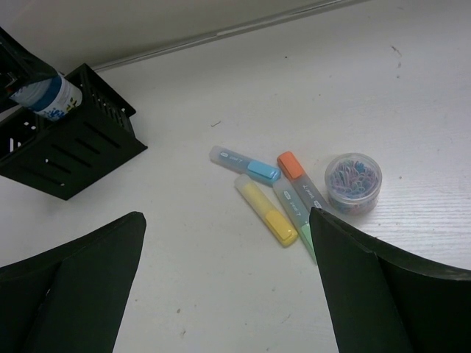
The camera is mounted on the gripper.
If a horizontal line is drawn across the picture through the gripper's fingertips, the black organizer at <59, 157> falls above it.
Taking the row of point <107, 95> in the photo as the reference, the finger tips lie below it.
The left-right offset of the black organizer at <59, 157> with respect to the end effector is 10.7 inches left.
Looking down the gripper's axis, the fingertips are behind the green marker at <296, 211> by 4.7 inches.
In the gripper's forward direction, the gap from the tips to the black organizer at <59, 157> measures 9.3 inches.
